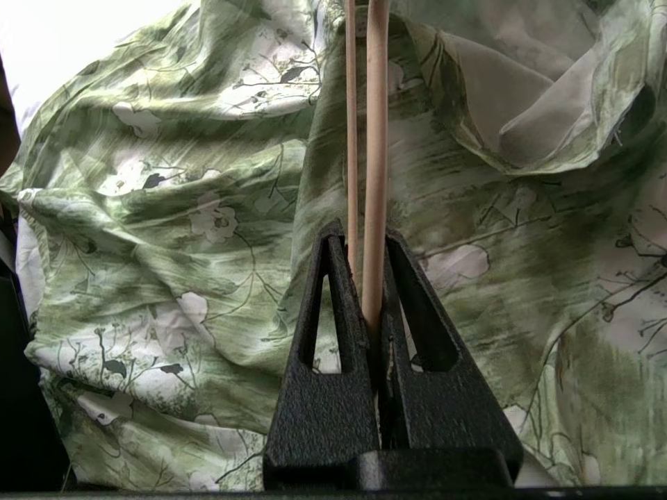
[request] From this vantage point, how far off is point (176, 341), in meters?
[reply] About 0.341 m
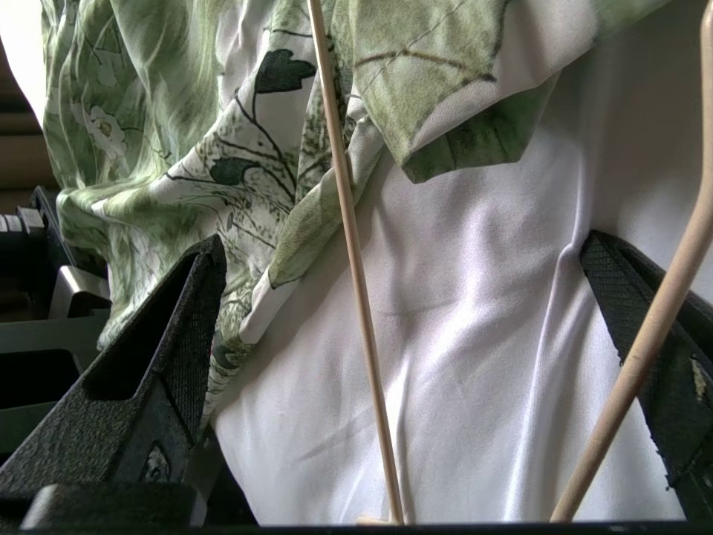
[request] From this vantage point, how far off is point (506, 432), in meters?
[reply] About 0.117 m
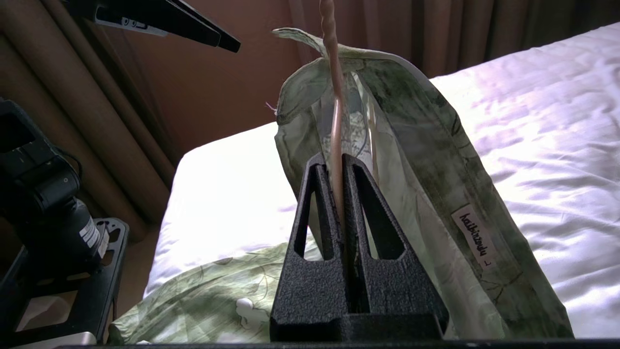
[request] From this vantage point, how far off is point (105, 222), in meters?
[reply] About 0.537 m
